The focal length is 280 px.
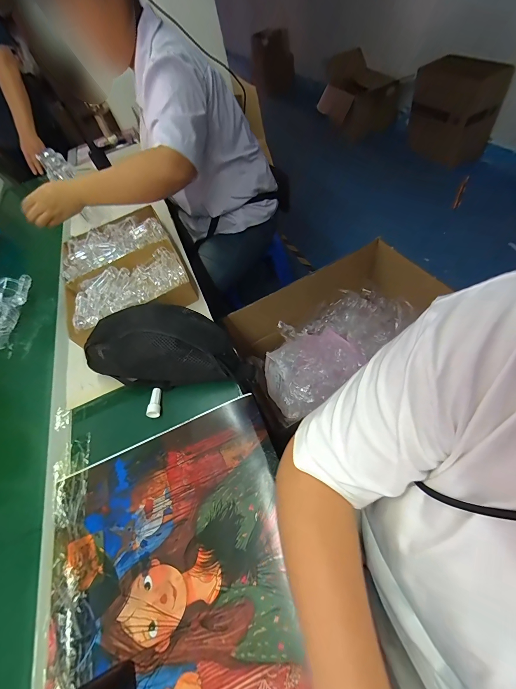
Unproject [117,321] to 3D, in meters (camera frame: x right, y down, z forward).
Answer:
(-0.249, -0.041, 0.501)

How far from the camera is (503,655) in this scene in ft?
0.692

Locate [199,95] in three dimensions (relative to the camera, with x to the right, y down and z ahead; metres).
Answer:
(-0.137, -0.579, 0.660)

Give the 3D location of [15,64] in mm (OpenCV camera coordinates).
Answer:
(-1027, -1188, 1199)

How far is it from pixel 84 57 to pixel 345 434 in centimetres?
115.7

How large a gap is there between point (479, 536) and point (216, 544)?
28.4 cm

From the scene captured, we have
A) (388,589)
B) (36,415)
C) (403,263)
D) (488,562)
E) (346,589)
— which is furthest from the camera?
(403,263)

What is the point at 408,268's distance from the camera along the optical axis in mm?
885

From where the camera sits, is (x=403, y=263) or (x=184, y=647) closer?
(x=184, y=647)

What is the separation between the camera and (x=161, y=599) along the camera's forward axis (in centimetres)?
33.6

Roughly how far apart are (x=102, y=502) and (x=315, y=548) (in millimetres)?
327

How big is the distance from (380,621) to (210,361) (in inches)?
17.30

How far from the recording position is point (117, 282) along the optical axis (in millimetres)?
641

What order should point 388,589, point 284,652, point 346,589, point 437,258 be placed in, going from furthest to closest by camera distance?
point 437,258 → point 388,589 → point 284,652 → point 346,589

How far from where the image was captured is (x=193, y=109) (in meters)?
0.658

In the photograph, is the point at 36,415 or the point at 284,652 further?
the point at 36,415

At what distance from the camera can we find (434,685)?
1.115 feet

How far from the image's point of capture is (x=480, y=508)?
0.192m

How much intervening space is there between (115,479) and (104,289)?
39.8 cm

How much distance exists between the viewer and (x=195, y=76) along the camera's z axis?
0.655 m

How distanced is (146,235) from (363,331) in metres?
0.666

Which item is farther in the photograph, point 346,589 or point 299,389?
point 299,389

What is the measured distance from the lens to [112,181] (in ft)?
1.988
